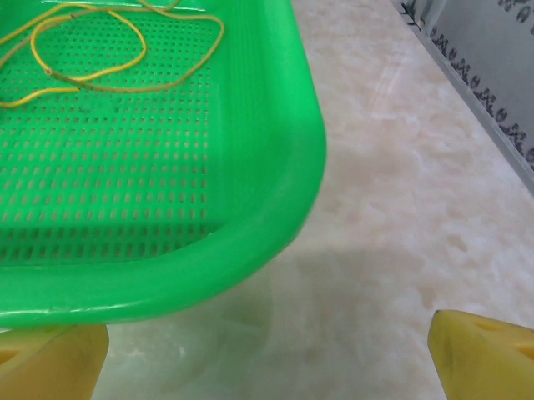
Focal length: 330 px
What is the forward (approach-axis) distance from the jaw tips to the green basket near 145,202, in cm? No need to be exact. 11 cm.
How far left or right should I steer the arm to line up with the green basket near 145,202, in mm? Left by 75 mm.
